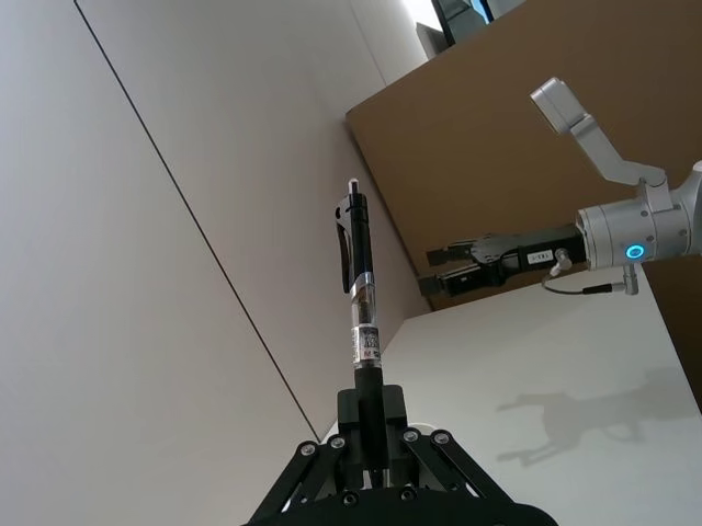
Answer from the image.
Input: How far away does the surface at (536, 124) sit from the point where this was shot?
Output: 89.7 centimeters
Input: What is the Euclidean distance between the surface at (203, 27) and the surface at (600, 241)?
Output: 73.9 centimeters
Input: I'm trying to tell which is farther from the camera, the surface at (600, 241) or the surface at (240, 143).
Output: the surface at (240, 143)
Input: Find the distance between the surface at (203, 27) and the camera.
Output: 76.6 centimeters
